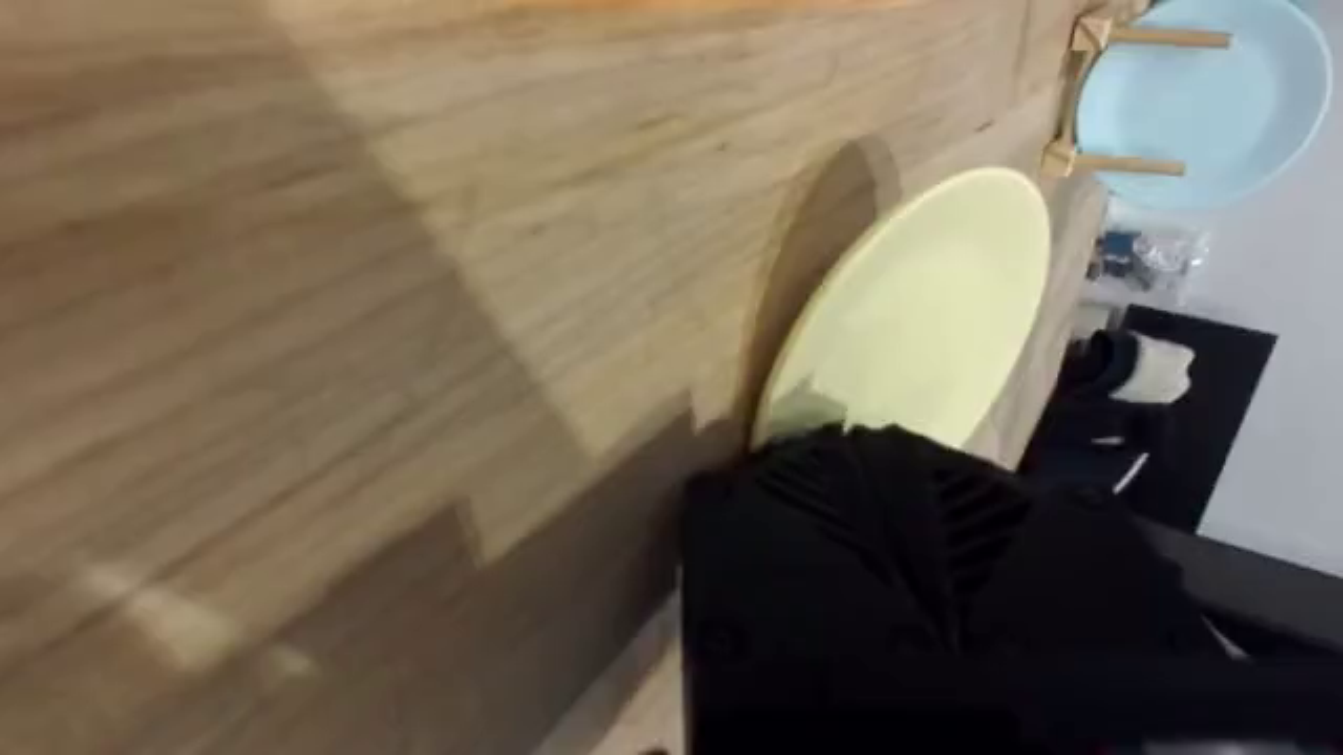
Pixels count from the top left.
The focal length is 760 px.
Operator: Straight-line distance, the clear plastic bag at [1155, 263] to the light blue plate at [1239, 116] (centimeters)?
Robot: 212.3 cm
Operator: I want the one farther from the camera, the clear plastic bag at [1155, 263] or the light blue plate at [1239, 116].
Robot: the clear plastic bag
